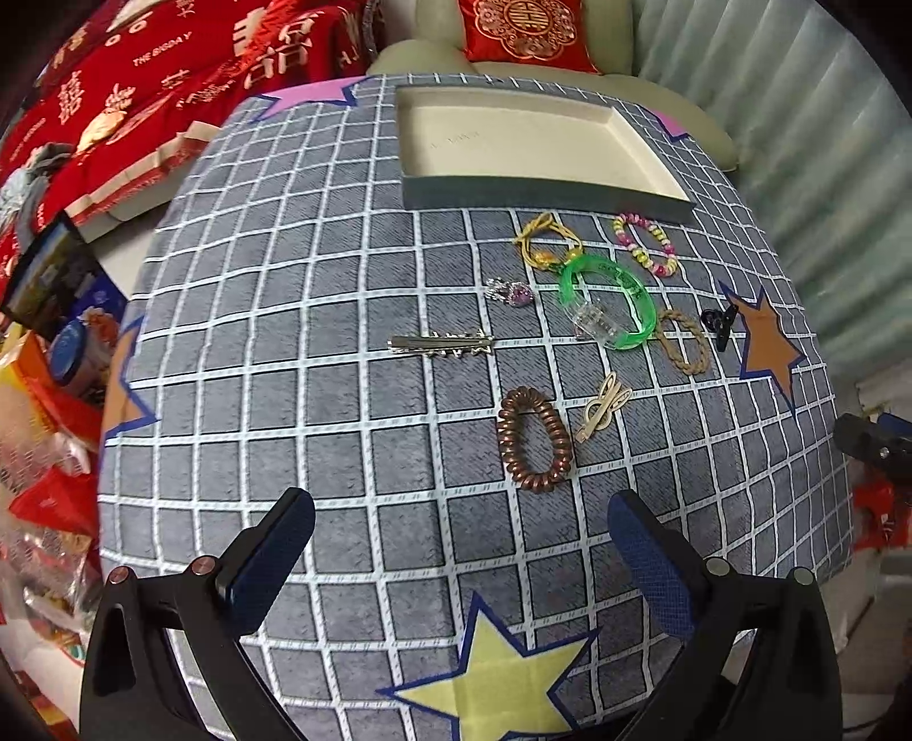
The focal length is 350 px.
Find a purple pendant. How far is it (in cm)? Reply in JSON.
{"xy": [513, 293], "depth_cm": 22.2}
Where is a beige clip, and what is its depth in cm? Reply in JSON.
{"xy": [604, 412], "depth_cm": 20.9}
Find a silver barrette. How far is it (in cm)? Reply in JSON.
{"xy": [439, 343], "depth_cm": 21.3}
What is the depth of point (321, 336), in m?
0.209
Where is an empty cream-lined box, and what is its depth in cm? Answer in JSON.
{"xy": [456, 142], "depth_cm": 28.7}
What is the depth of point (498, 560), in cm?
17.6
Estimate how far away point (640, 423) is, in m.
0.210
